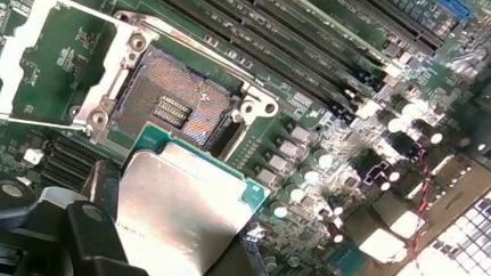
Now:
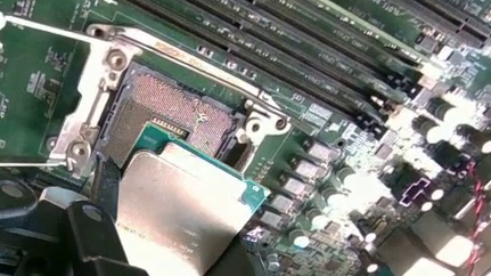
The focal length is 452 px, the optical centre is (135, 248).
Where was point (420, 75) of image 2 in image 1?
[385, 74]
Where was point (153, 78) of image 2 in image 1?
[166, 60]
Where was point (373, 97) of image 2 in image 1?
[346, 90]
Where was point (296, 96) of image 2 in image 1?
[284, 85]
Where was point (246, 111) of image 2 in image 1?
[242, 94]
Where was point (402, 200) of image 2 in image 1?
[366, 179]
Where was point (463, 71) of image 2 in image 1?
[419, 74]
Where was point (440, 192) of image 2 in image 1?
[396, 174]
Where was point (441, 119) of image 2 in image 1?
[400, 113]
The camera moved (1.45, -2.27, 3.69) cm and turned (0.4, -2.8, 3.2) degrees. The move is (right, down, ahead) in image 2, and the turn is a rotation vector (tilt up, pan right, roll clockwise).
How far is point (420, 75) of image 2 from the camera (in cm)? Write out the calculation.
Same point in image 1: (385, 74)
Lens distortion: small
With the camera's turn undone = (385, 74) rotated by (-0.4, 2.8, -3.2) degrees = (403, 58)
Shift in x = 403 - 420 = -17 px
Pixels from centre = 403 - 135 = 268 px
Depth = (focal length * move right - pixels from centre * move ahead) / shift = (452 * 1.45 - 268 * 3.69) / (-17) = (655.4 - 988.92) / (-17) = -333.52 / (-17) = 19.6 cm
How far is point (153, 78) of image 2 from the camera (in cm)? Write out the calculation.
Same point in image 1: (166, 60)
Lens distortion: small
With the camera's turn undone = (166, 60) rotated by (-0.4, 2.8, -3.2) degrees = (178, 61)
Shift in x = 178 - 153 = 25 px
Pixels from centre = 178 - 135 = 43 px
Depth = (focal length * move right - pixels from centre * move ahead) / shift = (452 * 1.45 - 43 * 3.69) / 25 = (655.4 - 158.67) / 25 = 496.73 / 25 = 19.9 cm
